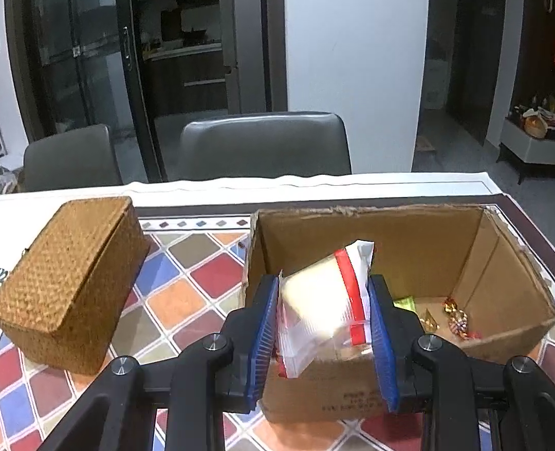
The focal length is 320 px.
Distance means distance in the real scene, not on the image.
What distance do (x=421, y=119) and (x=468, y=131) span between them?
0.51 metres

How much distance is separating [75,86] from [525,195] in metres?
2.90

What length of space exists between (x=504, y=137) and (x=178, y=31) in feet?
11.41

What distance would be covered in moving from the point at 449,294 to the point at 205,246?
36.0 centimetres

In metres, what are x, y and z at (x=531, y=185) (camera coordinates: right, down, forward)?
(1.864, -0.266, 1.771)

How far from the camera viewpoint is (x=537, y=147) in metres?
1.59

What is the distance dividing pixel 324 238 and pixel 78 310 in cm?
28.4

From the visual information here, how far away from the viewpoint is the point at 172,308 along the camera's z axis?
394 mm

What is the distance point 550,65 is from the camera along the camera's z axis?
1.49m

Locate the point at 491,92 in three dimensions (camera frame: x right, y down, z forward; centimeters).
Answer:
(180.6, -113.5, 207.9)

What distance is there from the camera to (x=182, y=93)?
3110 mm

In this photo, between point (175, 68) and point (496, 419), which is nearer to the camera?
point (496, 419)

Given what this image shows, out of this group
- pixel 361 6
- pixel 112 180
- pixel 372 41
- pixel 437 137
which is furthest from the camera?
pixel 437 137

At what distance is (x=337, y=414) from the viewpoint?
242mm

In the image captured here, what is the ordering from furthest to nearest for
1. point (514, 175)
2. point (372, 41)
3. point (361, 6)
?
1. point (514, 175)
2. point (372, 41)
3. point (361, 6)

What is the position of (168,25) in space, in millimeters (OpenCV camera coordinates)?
(-1340, -2229, 2948)

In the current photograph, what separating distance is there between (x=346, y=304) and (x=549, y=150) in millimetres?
2452

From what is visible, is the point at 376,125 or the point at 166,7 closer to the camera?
the point at 376,125

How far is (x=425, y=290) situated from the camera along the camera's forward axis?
13.40 inches

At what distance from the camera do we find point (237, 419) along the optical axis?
0.900ft

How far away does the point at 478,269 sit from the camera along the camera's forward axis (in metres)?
0.28

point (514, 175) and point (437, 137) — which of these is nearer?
point (514, 175)

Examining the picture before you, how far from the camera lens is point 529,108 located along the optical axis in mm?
1677
